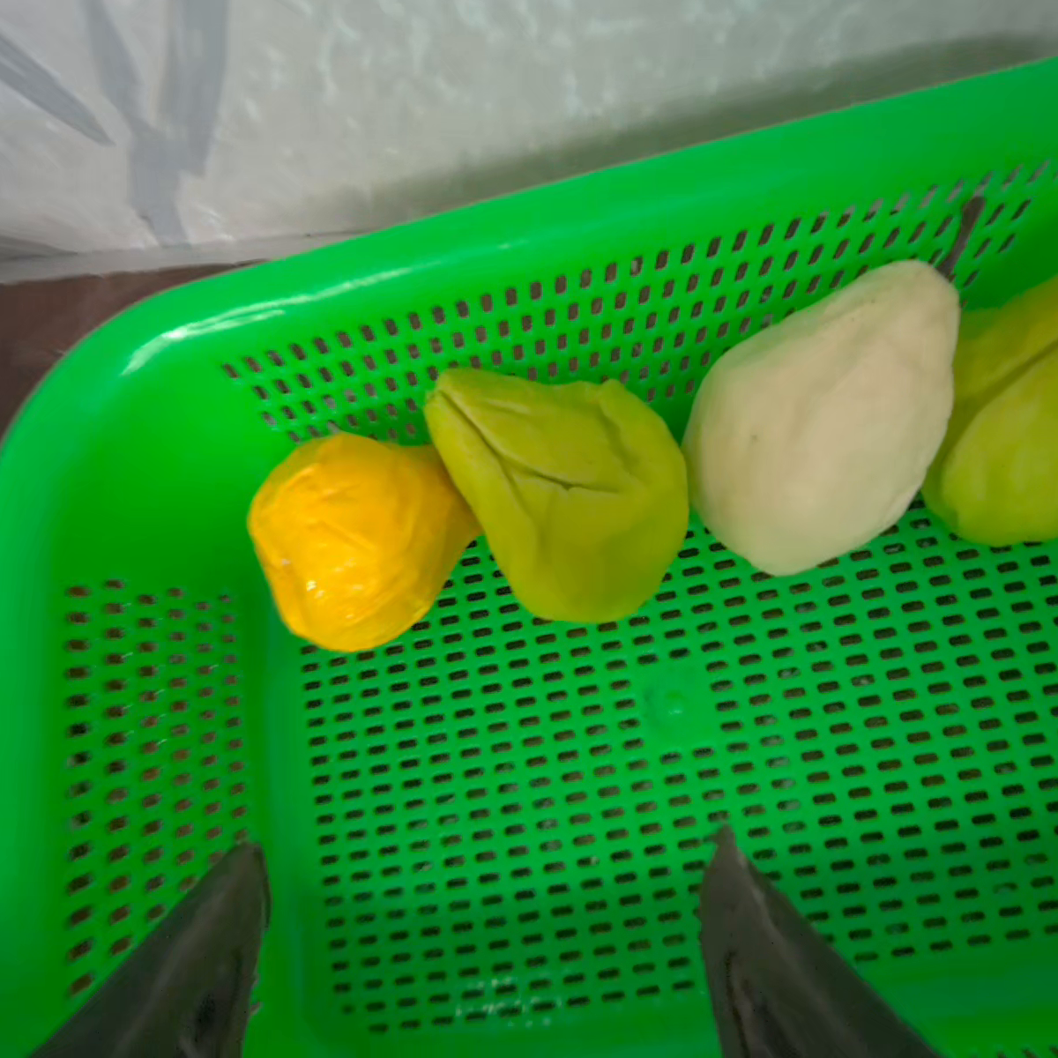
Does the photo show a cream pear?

Yes

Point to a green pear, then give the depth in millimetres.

(x=567, y=495), 173 mm

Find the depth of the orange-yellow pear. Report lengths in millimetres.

About 174 mm

